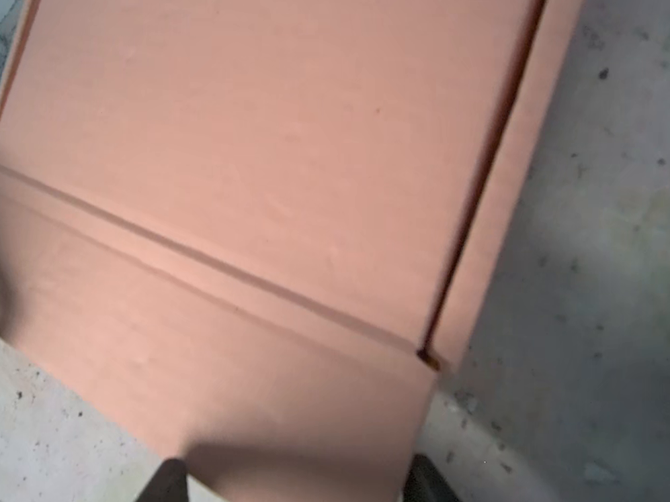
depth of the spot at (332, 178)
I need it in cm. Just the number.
9.4
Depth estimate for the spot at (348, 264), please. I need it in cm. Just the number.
9.1
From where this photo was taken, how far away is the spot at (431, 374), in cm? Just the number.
8.6
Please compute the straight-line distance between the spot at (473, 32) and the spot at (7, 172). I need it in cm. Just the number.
13.2
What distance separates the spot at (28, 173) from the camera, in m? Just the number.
0.124
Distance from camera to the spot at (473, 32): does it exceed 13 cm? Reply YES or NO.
NO
